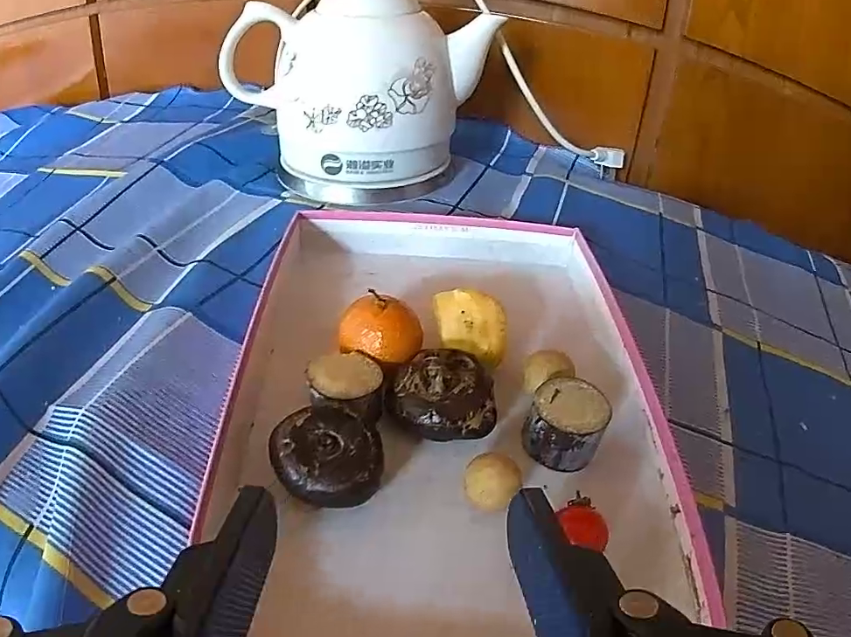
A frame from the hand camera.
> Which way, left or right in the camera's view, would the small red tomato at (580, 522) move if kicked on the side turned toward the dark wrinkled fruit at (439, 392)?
right
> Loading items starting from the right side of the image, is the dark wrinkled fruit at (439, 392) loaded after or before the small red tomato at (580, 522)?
after
